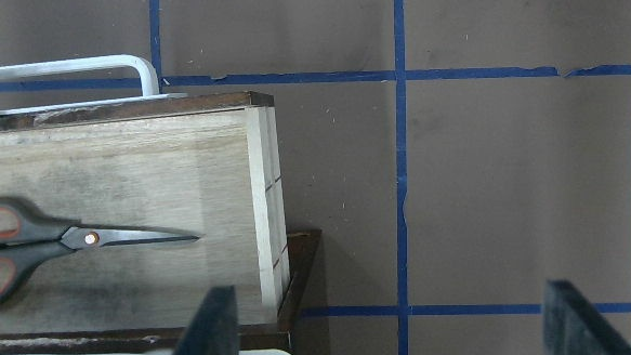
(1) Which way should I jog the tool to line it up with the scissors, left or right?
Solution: left
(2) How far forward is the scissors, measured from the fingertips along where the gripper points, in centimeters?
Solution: approximately 21.6 centimeters
